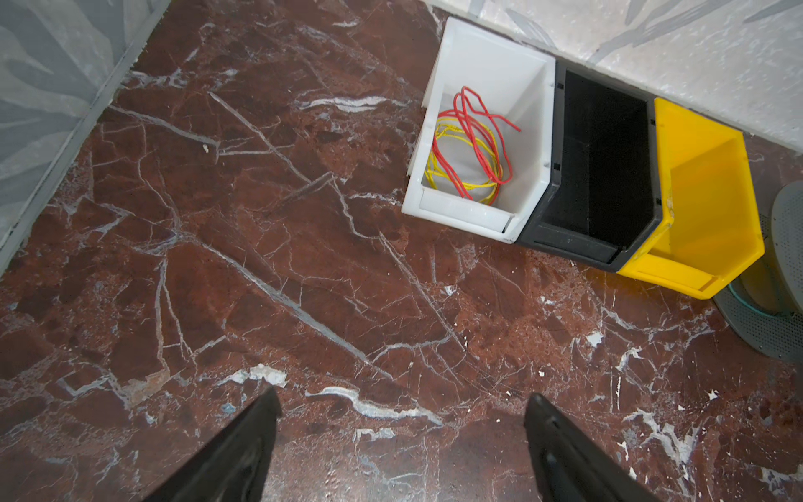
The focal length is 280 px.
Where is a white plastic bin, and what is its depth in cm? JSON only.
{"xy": [506, 70], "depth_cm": 30.7}
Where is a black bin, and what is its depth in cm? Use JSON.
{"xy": [598, 213], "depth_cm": 33.5}
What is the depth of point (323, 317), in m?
0.265
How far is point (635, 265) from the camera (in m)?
0.296
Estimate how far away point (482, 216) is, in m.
0.276
